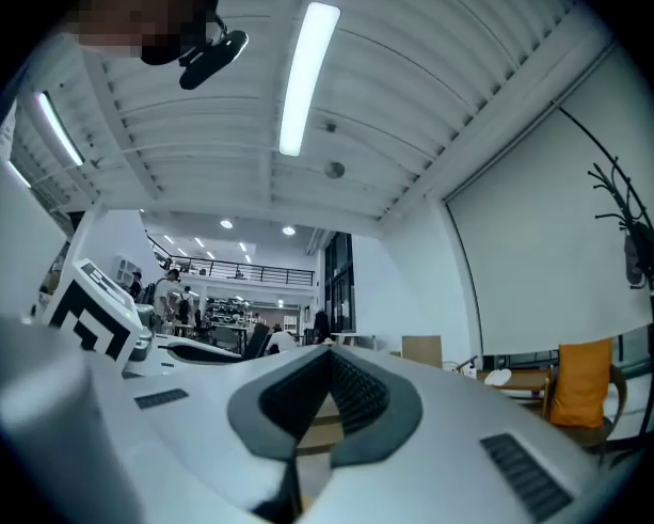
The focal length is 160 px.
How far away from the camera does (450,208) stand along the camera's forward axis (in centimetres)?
168.7

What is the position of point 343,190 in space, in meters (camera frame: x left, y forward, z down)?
(-0.224, 2.170, -1.011)

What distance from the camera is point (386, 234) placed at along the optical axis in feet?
8.782

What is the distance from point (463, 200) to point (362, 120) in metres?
1.445

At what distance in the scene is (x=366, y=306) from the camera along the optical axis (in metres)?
3.052

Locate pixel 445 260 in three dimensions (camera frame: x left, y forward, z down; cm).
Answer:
(-129.6, 153.8, -1.5)

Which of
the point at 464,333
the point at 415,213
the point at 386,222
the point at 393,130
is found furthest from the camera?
the point at 386,222

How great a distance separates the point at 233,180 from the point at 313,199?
1173mm

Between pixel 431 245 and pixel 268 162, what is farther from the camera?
pixel 431 245

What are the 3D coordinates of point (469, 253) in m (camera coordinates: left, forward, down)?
(-1.558, 1.421, -0.098)

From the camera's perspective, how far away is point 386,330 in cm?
235.6

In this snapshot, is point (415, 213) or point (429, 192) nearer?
point (429, 192)

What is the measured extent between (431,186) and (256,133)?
2097mm

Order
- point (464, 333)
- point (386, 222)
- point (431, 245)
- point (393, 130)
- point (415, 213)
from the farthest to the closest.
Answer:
point (386, 222), point (415, 213), point (431, 245), point (393, 130), point (464, 333)

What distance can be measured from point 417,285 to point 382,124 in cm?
188.7

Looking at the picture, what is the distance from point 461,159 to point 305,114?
1.619m

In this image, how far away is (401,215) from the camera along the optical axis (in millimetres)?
2274

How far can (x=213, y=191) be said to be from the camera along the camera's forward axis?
6.739ft

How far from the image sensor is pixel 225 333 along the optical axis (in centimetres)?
236.5

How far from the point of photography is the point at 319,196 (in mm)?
2282

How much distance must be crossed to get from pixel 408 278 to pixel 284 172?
2.150 meters

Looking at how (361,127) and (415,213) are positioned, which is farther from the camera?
(415,213)

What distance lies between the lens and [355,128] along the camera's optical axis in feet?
4.403
